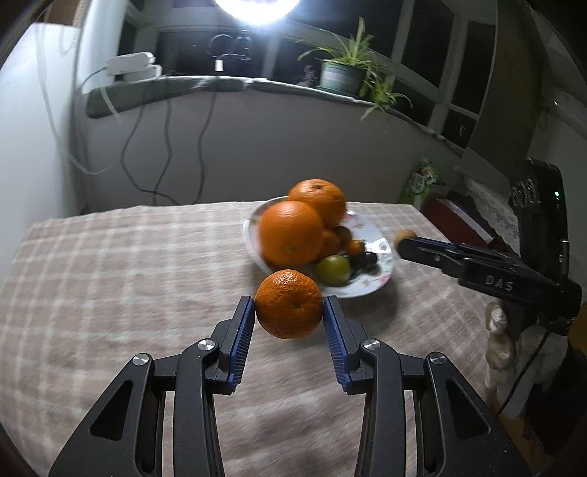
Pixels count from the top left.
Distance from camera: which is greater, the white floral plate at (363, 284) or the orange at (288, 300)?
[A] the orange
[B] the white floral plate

B

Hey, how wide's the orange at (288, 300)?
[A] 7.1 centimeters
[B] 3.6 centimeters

B

